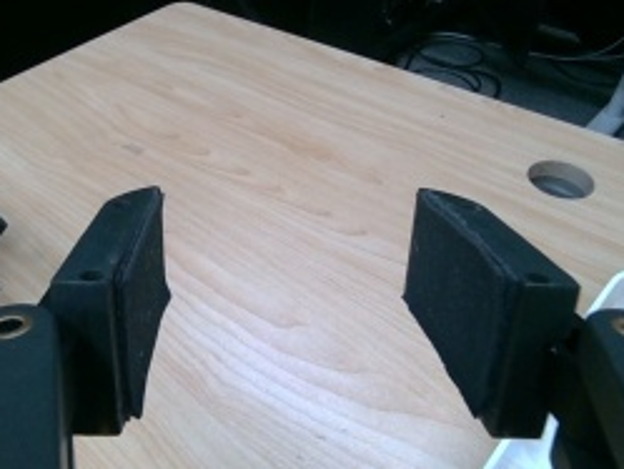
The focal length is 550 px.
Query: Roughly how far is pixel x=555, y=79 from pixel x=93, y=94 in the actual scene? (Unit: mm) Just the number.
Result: 1603
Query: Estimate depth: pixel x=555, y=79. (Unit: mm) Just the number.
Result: 1778
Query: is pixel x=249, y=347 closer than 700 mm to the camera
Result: Yes.
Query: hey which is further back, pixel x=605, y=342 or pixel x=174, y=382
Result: pixel x=174, y=382
